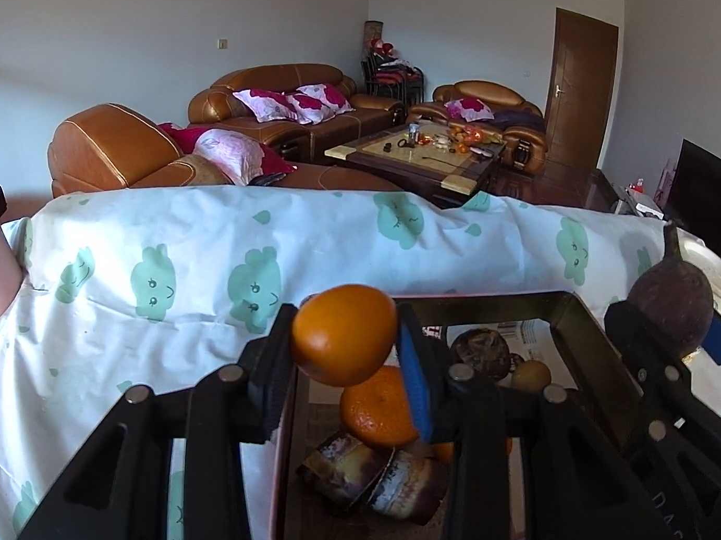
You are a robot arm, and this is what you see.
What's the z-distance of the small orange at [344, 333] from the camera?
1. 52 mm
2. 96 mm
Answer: 2.
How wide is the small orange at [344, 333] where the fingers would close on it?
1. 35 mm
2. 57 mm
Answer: 1.
